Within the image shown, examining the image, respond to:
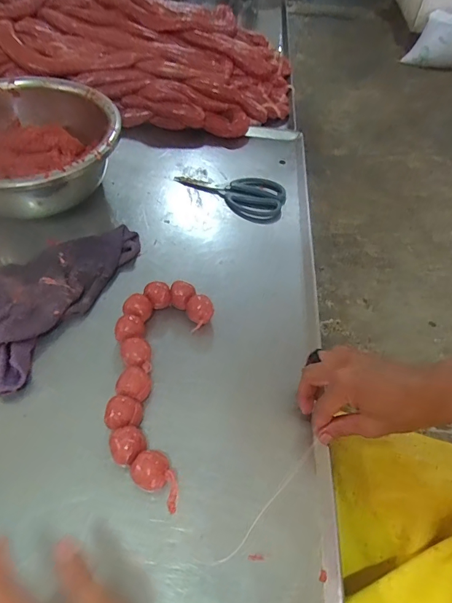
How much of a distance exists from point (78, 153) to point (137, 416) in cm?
49.7

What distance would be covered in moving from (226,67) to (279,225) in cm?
40.0

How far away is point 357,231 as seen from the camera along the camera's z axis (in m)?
2.055

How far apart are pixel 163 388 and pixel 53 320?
0.158 meters

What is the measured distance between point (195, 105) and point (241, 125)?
0.095 metres

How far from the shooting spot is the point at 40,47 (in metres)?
0.774

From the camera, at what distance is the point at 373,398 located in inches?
14.53

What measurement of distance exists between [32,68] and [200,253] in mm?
509

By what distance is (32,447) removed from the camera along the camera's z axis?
0.432m

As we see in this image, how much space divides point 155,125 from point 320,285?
3.556 ft

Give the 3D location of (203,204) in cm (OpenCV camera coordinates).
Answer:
(-3.7, -16.2, 67.0)

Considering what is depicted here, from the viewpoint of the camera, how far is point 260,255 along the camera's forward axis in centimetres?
61.6

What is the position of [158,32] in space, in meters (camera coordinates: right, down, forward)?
(-0.134, -0.531, 0.796)

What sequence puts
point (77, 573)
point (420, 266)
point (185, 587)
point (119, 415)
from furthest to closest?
1. point (420, 266)
2. point (119, 415)
3. point (185, 587)
4. point (77, 573)

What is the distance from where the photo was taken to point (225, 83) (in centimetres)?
77.5

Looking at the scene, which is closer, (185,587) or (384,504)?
(185,587)

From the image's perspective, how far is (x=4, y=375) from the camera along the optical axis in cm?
44.1

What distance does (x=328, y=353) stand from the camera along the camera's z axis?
0.432 meters

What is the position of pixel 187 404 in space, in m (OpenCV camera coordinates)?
(-0.044, 0.119, 0.465)

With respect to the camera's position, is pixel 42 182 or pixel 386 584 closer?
pixel 386 584

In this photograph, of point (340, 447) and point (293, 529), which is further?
point (340, 447)

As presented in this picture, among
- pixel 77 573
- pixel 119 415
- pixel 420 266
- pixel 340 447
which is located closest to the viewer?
pixel 77 573

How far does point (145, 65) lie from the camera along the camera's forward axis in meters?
0.762
